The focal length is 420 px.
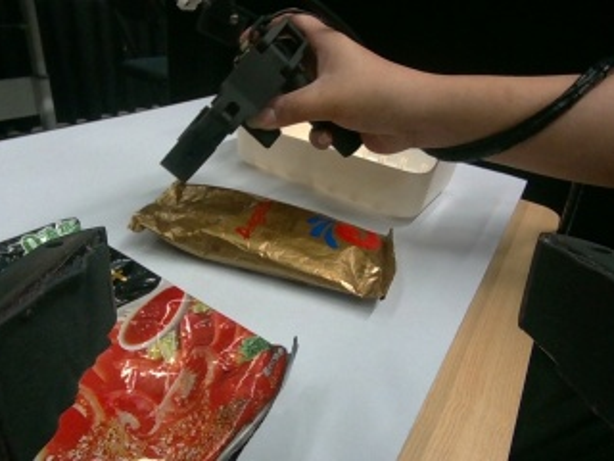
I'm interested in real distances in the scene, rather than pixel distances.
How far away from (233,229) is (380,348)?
0.428 ft

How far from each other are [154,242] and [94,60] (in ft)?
7.859

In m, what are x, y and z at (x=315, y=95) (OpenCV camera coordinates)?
(0.005, -0.095, 0.295)

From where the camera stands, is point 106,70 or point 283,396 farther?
point 106,70

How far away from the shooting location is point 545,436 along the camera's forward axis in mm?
235

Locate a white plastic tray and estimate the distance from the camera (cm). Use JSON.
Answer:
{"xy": [350, 177], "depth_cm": 39.9}

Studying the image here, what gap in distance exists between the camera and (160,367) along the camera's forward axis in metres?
0.192

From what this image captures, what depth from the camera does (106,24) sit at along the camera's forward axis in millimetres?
2206

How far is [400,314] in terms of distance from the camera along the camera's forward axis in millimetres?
287

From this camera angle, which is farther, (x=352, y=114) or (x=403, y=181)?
(x=403, y=181)

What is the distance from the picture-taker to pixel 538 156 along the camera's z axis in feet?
0.977

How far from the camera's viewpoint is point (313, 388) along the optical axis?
0.730 feet

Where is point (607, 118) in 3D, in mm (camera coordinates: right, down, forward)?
(190, -71, 276)

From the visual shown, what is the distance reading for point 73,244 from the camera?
0.075 meters

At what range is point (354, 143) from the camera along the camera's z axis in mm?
335

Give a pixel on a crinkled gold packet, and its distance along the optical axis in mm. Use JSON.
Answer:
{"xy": [273, 235], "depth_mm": 305}

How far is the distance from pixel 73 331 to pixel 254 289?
8.57 inches

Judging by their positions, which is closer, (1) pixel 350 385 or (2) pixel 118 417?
(2) pixel 118 417

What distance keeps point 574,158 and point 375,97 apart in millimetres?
140
